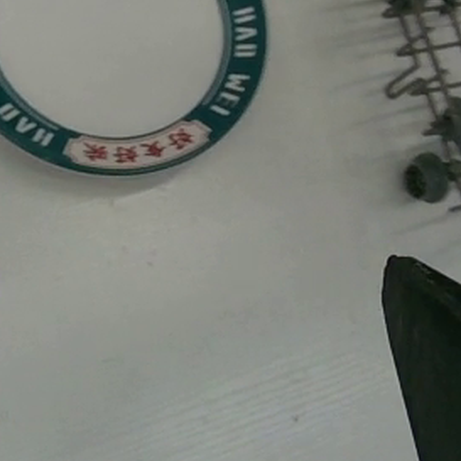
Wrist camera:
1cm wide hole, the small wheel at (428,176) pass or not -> No.
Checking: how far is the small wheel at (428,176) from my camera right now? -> Approx. 44.5cm.
